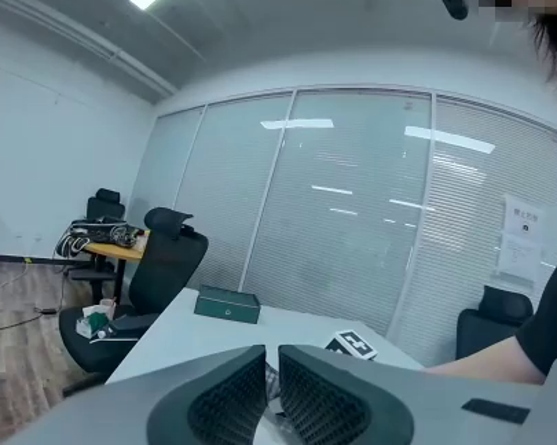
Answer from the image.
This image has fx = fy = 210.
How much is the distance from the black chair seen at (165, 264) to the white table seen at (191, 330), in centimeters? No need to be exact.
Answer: ~57 centimeters
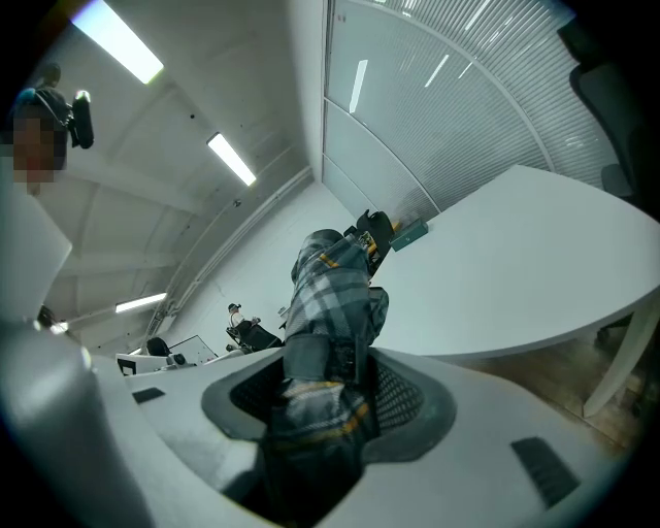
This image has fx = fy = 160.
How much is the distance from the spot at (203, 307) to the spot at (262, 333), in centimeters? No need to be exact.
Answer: ~255 centimeters
